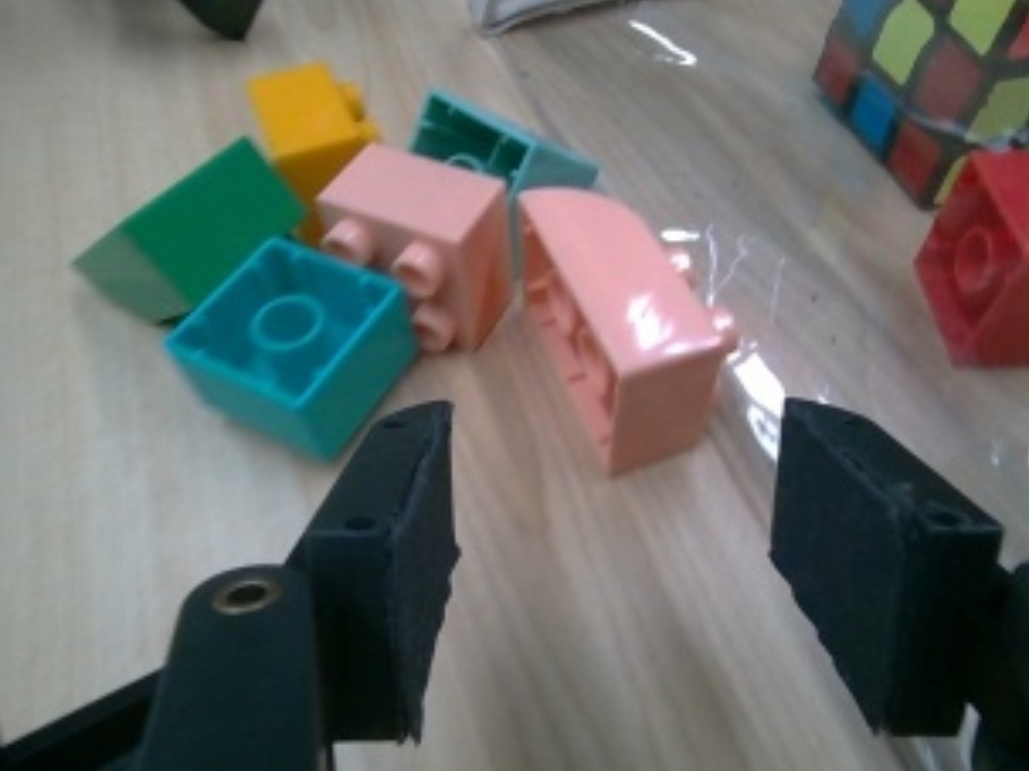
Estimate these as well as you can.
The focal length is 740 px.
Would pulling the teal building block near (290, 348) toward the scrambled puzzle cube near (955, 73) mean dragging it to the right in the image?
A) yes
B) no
A)
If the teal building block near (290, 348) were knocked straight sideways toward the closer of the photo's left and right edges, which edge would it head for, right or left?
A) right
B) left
B)
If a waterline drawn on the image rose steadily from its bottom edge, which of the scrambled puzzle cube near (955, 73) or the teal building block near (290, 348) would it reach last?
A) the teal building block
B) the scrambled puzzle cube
B)
